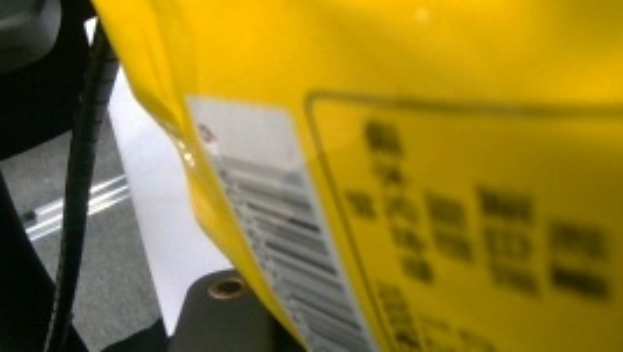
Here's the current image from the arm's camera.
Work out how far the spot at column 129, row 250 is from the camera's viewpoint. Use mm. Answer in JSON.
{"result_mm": 1081}

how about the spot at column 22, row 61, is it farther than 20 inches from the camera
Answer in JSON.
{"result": false}

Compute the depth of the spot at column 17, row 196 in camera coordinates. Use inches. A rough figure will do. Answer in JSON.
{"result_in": 48}

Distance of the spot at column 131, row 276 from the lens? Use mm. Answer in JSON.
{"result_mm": 1042}

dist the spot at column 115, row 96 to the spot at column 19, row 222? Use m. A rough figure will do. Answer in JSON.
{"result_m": 0.10}

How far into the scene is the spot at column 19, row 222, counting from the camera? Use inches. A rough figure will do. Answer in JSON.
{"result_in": 12}

